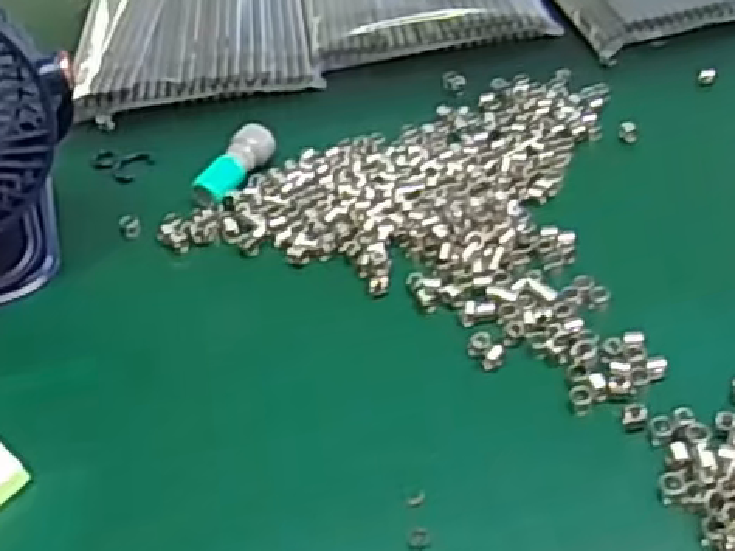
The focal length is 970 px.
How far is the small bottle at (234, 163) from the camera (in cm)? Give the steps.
Edges: (268, 128), (202, 204)
Physical span ~ 6.2 cm
Apparent span = sqrt((268 - 202)**2 + (204 - 128)**2) = 101 px
Depth = focal length * physical span / apparent span = 970 * 6.2 / 101 = 59.5 cm
